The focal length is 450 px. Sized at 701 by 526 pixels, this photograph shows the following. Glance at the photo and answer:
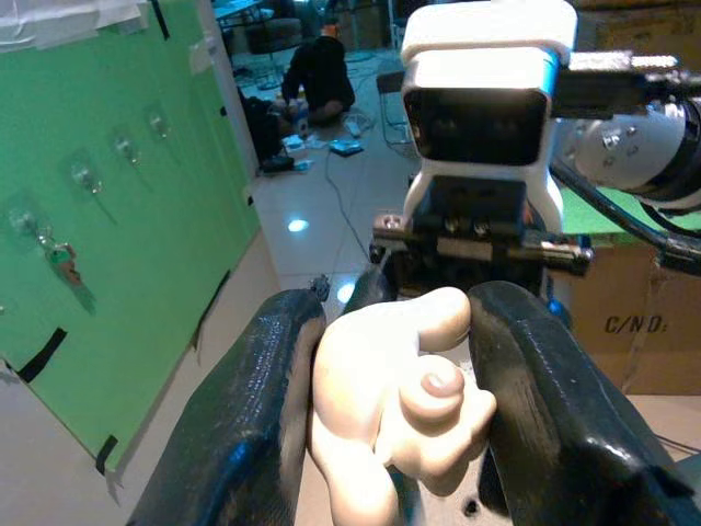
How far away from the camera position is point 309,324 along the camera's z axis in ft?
0.287

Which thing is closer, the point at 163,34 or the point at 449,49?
the point at 449,49

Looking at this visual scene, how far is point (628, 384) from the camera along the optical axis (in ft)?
3.276

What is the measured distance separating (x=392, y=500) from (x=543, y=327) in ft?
0.124

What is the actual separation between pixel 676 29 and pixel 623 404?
1247mm

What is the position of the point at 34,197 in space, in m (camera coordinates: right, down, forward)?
(-0.317, -0.063, 0.437)

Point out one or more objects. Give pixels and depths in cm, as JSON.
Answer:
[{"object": "white fob", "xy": [394, 406], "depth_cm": 7.9}]

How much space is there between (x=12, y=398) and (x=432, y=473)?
482 millimetres

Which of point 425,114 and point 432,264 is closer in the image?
point 425,114

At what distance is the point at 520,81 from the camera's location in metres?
0.117

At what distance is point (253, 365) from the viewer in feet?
0.229

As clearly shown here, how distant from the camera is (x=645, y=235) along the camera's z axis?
0.181 m

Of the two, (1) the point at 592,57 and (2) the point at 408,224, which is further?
(2) the point at 408,224

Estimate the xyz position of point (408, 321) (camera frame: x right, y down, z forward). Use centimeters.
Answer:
(1.1, 1.3, 9.3)

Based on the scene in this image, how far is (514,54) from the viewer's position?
4.70 inches

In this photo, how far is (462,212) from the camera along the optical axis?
0.502ft

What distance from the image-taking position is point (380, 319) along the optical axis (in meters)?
0.094

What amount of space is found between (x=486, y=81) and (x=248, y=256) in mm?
839
